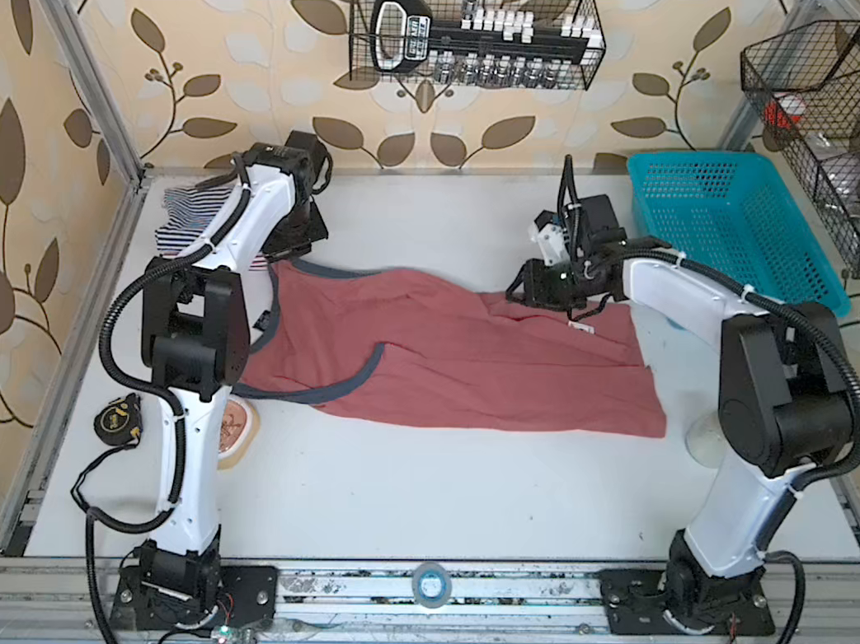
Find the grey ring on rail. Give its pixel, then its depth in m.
(431, 584), 0.767 m
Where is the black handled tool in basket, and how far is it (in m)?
(403, 31), 0.847 m
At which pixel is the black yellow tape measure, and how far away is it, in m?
(120, 422), 0.875 m
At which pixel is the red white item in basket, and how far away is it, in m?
(791, 112), 0.899 m
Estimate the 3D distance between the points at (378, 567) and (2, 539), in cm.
53.1
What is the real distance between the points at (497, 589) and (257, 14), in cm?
91.4
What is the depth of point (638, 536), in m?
0.809
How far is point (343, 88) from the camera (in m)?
1.117
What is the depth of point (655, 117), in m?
1.161
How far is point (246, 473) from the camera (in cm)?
88.0
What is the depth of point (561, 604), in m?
0.766
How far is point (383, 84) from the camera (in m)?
1.125
